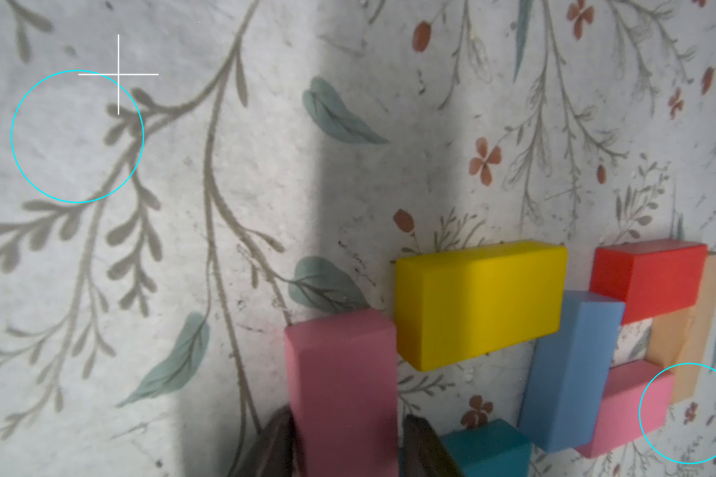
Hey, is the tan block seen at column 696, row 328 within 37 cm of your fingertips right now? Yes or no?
yes

